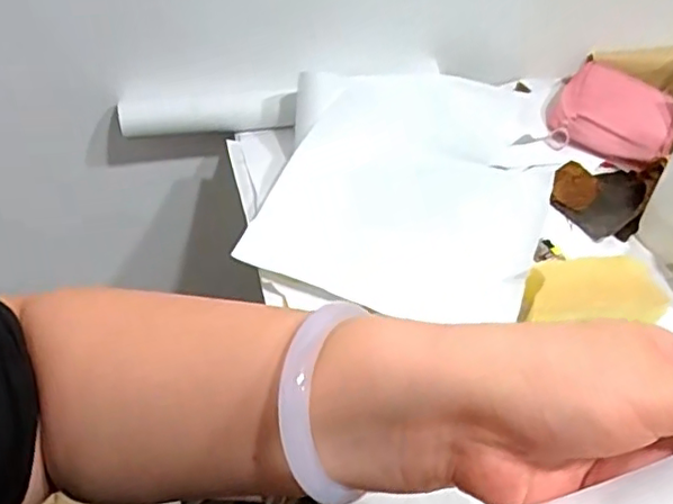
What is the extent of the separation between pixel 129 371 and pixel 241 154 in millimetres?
465

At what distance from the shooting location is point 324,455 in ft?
0.873

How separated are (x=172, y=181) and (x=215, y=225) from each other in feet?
0.232

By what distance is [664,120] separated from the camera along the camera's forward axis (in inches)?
28.83

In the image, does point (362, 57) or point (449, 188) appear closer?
point (449, 188)

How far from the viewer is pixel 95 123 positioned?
761 millimetres

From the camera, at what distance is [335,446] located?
0.263 m

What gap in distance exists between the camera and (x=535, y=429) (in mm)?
229

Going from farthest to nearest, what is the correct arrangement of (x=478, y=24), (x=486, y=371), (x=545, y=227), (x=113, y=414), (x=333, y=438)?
1. (x=478, y=24)
2. (x=545, y=227)
3. (x=113, y=414)
4. (x=333, y=438)
5. (x=486, y=371)

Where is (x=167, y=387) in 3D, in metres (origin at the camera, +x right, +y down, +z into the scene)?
(-0.070, 0.056, 0.282)

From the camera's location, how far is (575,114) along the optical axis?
2.385 ft

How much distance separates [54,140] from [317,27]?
321mm

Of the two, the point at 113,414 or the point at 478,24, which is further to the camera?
the point at 478,24

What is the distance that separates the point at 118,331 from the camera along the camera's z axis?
0.304m

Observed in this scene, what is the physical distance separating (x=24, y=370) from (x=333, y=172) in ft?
1.310

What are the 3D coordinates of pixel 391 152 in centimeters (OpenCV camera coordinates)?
(5.4, -9.7, 67.5)

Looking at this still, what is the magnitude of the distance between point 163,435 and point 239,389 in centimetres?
4.7

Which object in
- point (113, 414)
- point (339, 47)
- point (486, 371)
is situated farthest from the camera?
point (339, 47)

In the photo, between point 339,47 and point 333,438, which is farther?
point 339,47

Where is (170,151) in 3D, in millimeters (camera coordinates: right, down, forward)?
(-187, -113, 785)

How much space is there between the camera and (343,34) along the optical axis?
685 mm

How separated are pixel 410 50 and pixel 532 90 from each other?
14.9 cm

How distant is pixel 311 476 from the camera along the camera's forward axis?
0.885 feet
